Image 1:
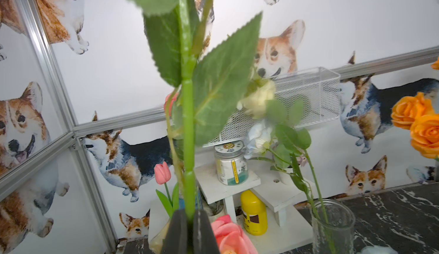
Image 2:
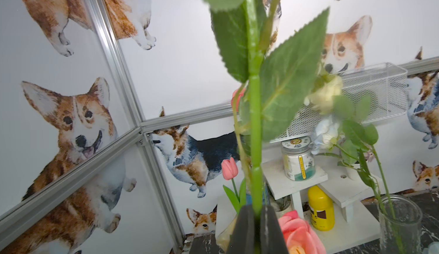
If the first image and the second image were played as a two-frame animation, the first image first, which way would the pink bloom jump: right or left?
Right.
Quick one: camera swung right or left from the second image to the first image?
Right.
